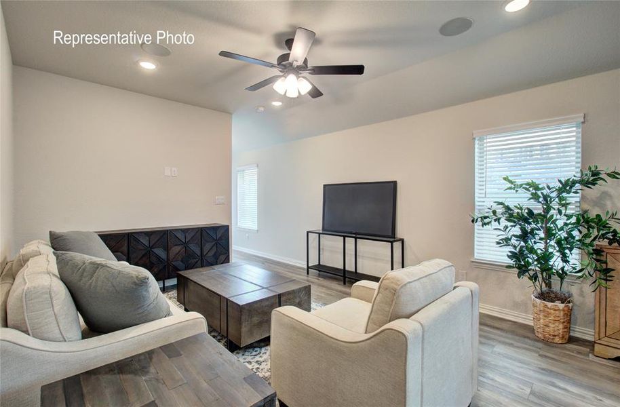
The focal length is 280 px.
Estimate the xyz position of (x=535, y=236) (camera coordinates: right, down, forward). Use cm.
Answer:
(216, 31, 266)

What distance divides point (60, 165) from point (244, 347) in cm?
305

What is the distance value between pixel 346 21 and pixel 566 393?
315 cm

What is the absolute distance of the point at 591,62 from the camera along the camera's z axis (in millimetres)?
2492

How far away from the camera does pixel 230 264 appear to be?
3.45m

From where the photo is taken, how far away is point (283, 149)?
573 cm

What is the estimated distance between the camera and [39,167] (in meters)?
3.16

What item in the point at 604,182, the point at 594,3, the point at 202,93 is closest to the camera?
the point at 594,3

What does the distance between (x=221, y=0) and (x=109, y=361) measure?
2327 millimetres

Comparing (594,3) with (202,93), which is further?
(202,93)

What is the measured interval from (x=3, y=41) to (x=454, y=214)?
4657 millimetres

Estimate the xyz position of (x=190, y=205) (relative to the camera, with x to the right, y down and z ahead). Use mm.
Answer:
(-1856, 26, 4305)

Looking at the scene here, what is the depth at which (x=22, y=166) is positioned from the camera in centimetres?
306

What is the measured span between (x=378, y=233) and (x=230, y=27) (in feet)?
10.3

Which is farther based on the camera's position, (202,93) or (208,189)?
(208,189)

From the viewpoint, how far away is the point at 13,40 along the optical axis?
8.26 ft

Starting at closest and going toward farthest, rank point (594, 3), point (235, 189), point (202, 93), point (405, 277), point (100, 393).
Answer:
point (100, 393) → point (405, 277) → point (594, 3) → point (202, 93) → point (235, 189)

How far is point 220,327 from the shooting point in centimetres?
239

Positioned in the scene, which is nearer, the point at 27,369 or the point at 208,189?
the point at 27,369

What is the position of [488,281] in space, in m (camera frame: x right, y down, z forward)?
(2.07, 0.91, 3.22)

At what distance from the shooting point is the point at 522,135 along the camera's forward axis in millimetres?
3014

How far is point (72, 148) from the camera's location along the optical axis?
11.0 ft

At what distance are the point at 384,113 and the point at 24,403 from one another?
4.19 m
